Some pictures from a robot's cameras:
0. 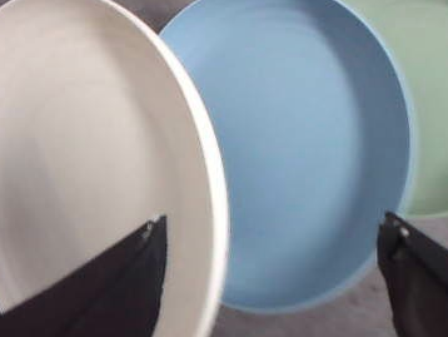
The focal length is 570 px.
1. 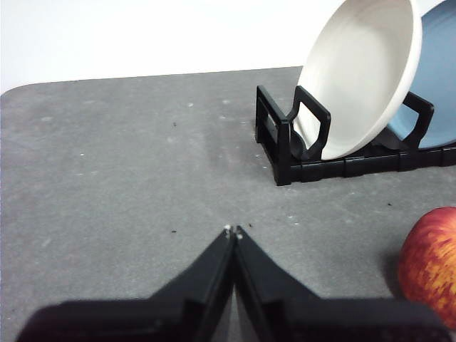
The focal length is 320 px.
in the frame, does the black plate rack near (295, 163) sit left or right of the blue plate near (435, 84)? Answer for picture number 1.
left

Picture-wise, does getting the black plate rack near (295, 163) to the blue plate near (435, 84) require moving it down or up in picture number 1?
up

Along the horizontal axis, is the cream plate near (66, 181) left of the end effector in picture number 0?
Yes

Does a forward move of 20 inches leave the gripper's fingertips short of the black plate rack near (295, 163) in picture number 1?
No

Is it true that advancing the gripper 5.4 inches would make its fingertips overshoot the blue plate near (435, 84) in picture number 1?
No

